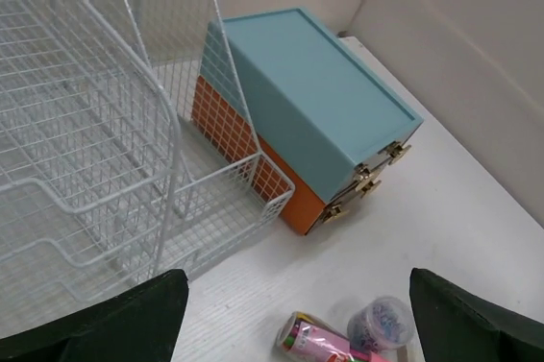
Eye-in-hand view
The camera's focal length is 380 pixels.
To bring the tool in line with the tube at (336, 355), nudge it right.
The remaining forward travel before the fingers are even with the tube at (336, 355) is 6.5 centimeters.
